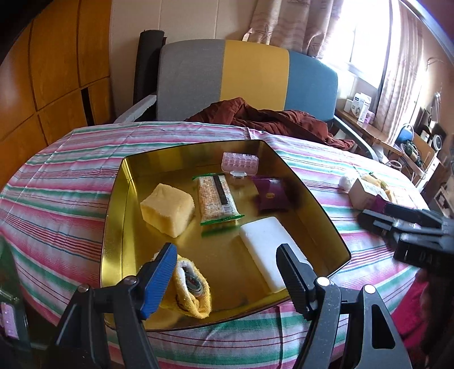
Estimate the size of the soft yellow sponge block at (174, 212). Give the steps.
Physical size: about 6.7 cm
Opposite edges: (149, 195), (189, 222)
Apparent size = sqrt((189 - 149)^2 + (222 - 195)^2) = 48 px
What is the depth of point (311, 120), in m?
0.59
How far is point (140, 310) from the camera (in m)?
0.06
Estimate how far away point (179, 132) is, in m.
0.44
